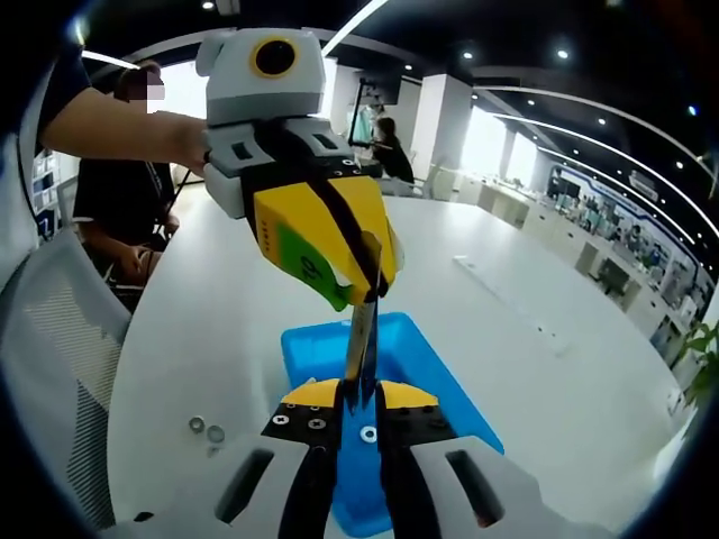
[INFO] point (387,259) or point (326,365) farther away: point (326,365)
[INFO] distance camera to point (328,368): 21.8 cm
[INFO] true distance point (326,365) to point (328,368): 0.4 cm
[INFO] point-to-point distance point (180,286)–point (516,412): 46.4 cm
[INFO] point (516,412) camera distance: 18.8 cm
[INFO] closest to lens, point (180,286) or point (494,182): point (180,286)
